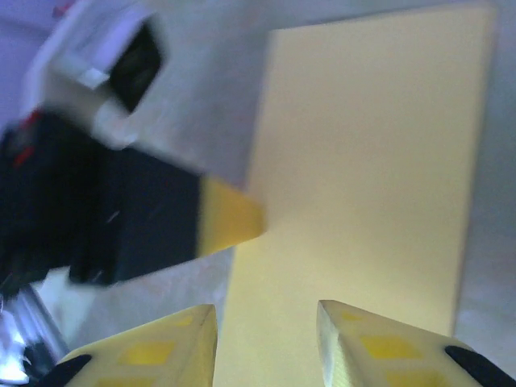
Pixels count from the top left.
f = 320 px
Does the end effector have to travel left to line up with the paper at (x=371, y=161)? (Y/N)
N

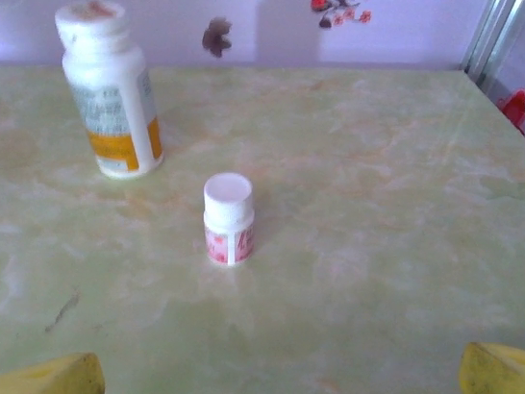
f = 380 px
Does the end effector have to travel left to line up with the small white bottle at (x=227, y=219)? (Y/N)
Y

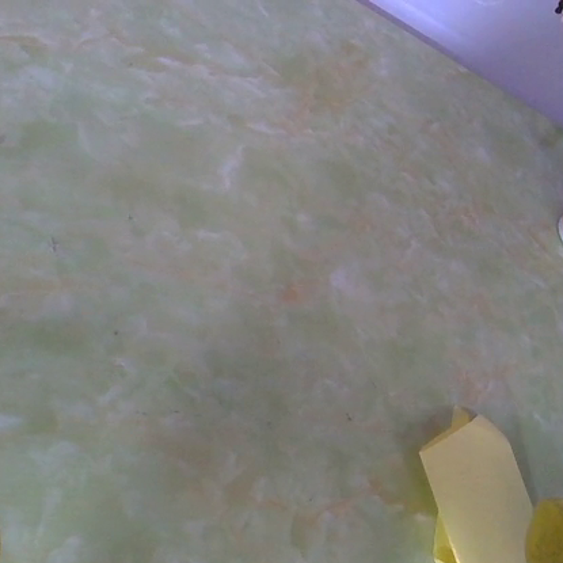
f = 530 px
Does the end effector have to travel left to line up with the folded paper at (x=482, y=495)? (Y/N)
N

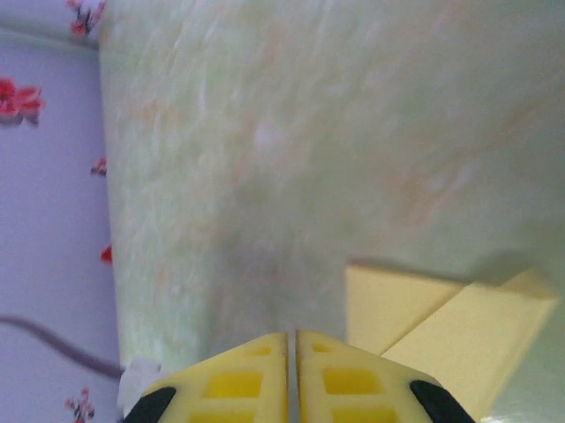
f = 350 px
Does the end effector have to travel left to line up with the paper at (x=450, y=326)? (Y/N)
N

